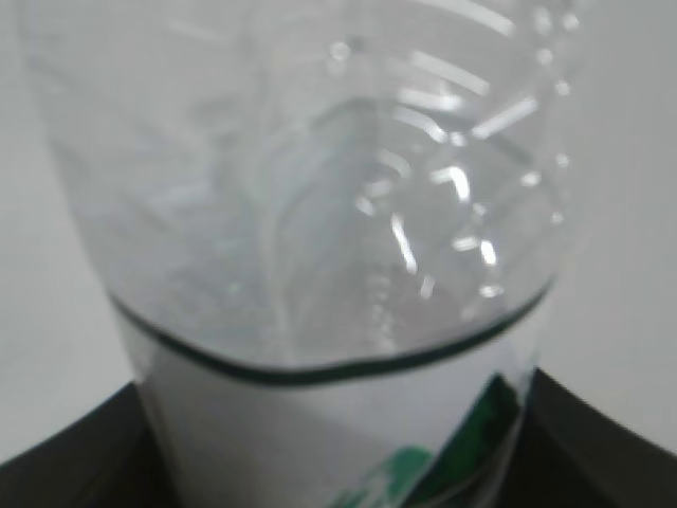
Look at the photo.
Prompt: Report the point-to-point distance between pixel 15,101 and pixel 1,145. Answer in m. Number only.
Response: 0.033

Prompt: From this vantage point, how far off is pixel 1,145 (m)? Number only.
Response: 0.251

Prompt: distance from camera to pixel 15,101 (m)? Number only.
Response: 0.271

